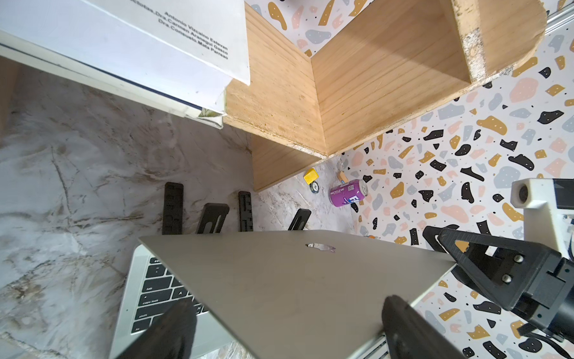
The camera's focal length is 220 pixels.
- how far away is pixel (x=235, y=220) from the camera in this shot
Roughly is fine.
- 0.45 m
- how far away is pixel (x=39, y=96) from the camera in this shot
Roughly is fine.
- 0.30 m
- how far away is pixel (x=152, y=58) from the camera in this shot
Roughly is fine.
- 0.14 m
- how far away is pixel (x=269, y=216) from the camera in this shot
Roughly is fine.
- 0.52 m
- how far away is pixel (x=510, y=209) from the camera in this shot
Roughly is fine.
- 0.58 m
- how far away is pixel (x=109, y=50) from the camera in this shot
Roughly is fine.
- 0.13 m
